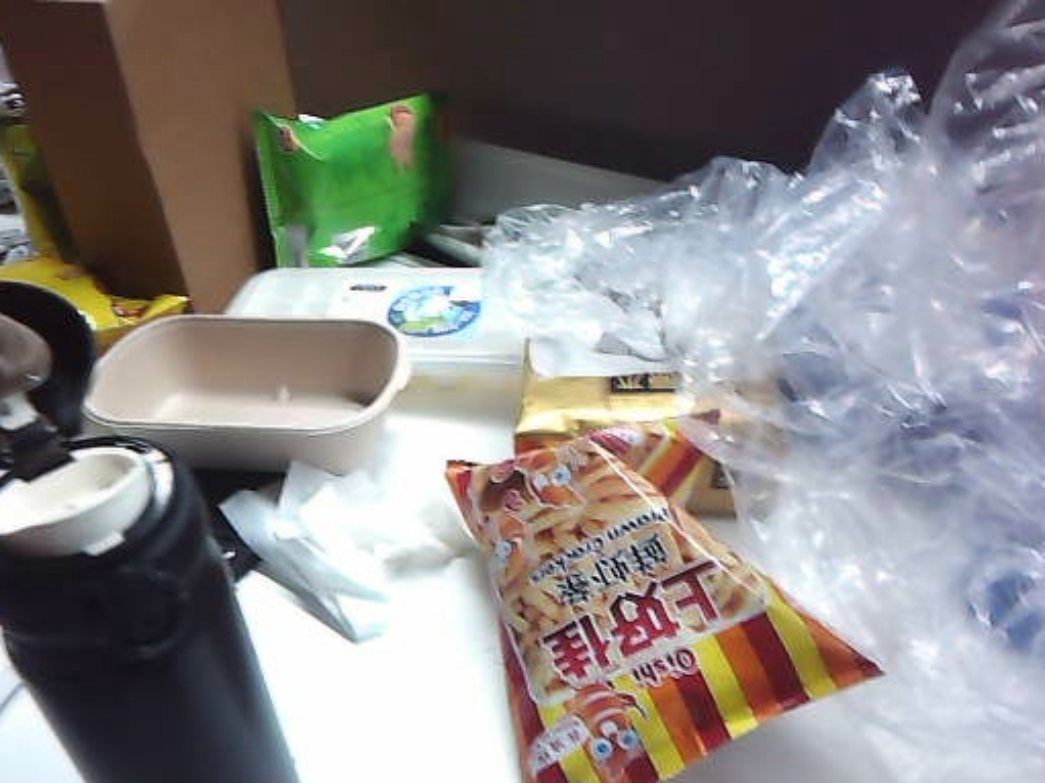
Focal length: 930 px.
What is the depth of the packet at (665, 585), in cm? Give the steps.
True size ≈ 14.4 cm
Endpoints: (627, 428), (706, 752)
Size in pixels = √((706 - 627)² + (752 - 428)²) = 333 px
Distance = focal length · true size / size in pixels = 930 · 14.4 / 333 = 40.2 cm
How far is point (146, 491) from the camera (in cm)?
22.4
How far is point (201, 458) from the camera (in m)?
0.54
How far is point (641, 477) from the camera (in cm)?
41.0
